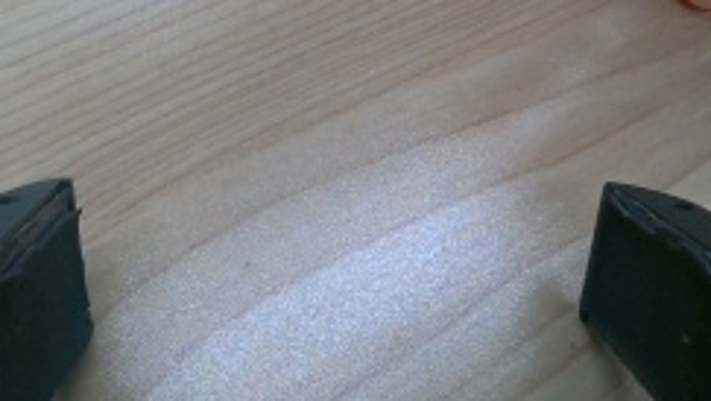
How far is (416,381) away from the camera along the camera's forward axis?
10.2 centimetres

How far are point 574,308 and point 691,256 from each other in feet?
0.118

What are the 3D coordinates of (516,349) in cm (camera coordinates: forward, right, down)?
(10.7, 2.6, 2.5)

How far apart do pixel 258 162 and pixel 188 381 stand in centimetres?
4.1

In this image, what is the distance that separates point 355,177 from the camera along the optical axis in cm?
11.7

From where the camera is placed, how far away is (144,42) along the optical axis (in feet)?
0.408

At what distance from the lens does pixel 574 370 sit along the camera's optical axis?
0.106 metres

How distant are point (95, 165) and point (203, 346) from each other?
0.039 metres

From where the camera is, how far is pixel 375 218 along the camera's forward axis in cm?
11.4

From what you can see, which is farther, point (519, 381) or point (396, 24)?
point (396, 24)

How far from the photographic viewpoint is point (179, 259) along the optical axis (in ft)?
0.348

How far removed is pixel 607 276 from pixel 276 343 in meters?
0.051

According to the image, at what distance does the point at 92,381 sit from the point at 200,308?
0.020m

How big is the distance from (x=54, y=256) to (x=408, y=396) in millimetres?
58

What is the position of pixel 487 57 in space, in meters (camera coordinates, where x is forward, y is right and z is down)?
(0.133, 0.026, -0.029)

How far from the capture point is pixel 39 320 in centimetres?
7.5

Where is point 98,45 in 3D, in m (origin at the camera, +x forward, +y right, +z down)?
(0.123, -0.051, -0.031)

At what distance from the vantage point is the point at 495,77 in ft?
0.428

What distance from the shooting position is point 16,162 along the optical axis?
0.360 ft

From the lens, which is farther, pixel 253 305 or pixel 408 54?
pixel 408 54
